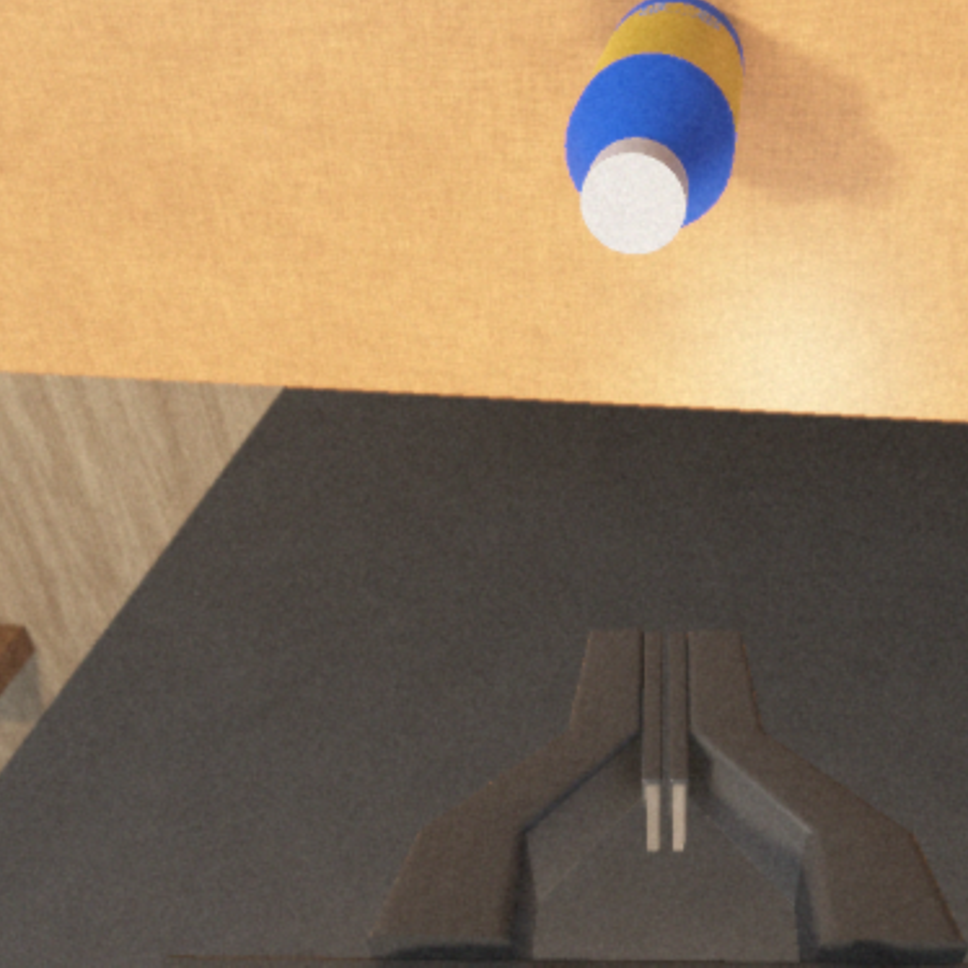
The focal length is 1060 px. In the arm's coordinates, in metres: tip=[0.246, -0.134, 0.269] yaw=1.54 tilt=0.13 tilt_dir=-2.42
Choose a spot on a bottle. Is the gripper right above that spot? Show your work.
Bottle: pixel (656, 122)
Going straight down, the gripper lands at: (731, 146)
Offset right in the image ≈ -0.022 m
Offset up in the image ≈ 0.012 m
Image right, in the arm's axes = (cos(yaw), sin(yaw)) = (cos(1.54), sin(1.54)) = (0.031, 1.000)
Image up, in the arm's axes = (-sin(yaw), cos(yaw)) = (-1.000, 0.031)
Move = offset right · image right + offset up · image up = -0.022 · (0.031, 1.000) + 0.012 · (-1.000, 0.031) = (-0.013, -0.022) m
Target = tip + move = (0.246, -0.134) + (-0.013, -0.022) = (0.233, -0.156) m
Distance to move = √((-0.013)² + (-0.022)²) = 0.026 m
Lined up (within 0.02 m)? 0.026 ≥ 0.02, so no
